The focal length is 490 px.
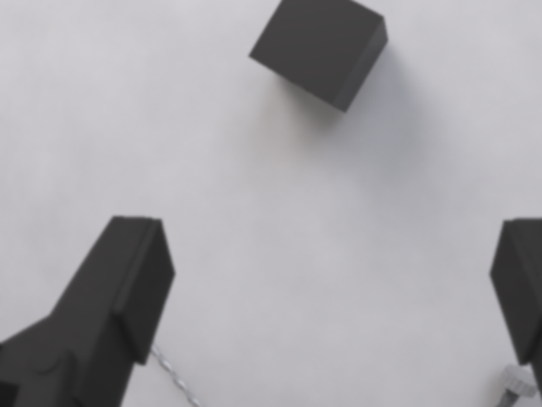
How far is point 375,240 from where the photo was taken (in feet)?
0.690

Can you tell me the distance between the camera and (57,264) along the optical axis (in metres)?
0.262

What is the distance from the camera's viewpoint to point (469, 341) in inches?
7.97

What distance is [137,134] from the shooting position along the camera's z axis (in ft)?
0.784

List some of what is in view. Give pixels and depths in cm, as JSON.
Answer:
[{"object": "cube", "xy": [321, 41], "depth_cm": 17.1}, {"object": "bolt", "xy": [515, 387], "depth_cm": 18.1}]

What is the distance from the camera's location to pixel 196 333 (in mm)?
240

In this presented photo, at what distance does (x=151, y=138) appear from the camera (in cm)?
23.7

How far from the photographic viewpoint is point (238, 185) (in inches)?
8.89

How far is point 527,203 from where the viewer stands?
0.190 m
